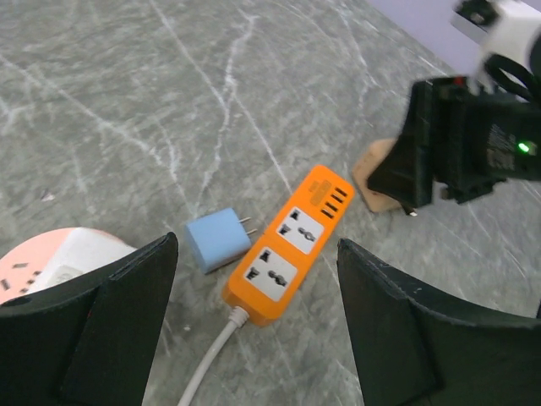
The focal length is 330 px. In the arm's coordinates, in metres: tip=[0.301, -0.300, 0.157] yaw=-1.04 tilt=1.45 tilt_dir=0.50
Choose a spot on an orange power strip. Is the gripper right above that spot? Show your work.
Orange power strip: at (264, 283)
Where the gripper would land: (215, 317)
Error right in the picture ≈ 0.031 m
Error up in the picture ≈ 0.021 m
Picture right, in the arm's axes = (cos(yaw), sin(yaw)) = (cos(-1.04), sin(-1.04)) = (0.506, -0.862)
Picture up, in the arm's axes = (-sin(yaw), cos(yaw)) = (0.862, 0.506)
Move = error right * picture right + error up * picture up = 0.031 * (0.506, -0.862) + 0.021 * (0.862, 0.506) = (0.034, -0.016) m
Goal = tip + move = (0.301, -0.300) + (0.034, -0.016) = (0.335, -0.316) m
Length of the move = sqrt(0.034^2 + (-0.016)^2) = 0.038 m
Lined up (within 0.02 m)? 0.038 >= 0.02, so no
